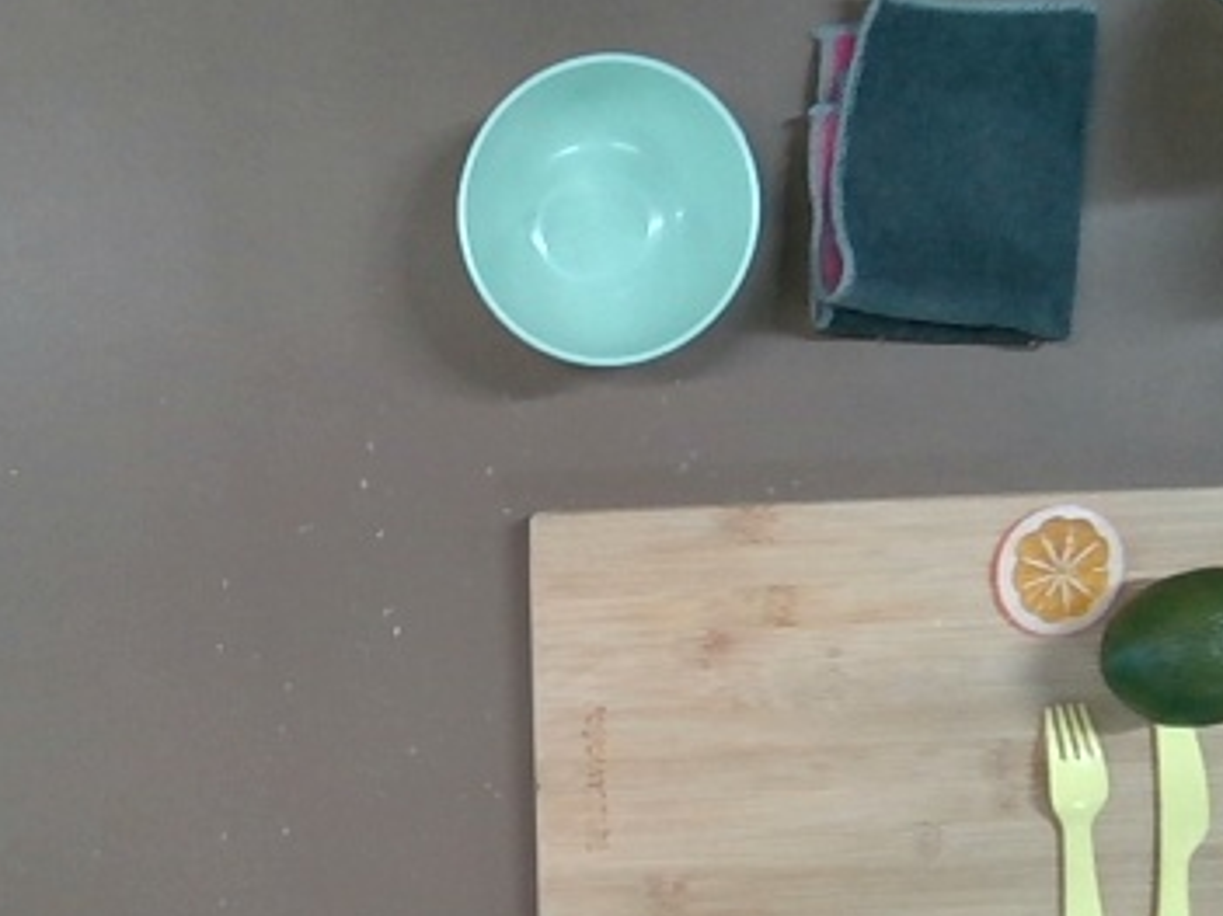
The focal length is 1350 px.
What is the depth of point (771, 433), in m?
0.603
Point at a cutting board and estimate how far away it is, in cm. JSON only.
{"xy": [796, 757], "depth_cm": 61.3}
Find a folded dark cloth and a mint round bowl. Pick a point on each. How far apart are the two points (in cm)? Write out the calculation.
Folded dark cloth: at (956, 161), depth ≈ 56.3 cm
Mint round bowl: at (608, 210), depth ≈ 56.9 cm
Difference across the image ≈ 14.7 cm
Depth difference = 56.9 − 56.3 = 0.6 cm
Distance = √(difference across the image² + depth difference²) = √(14.7² + 0.6²) = 14.7 cm
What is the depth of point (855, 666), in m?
0.605
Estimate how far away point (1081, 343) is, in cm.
59.5
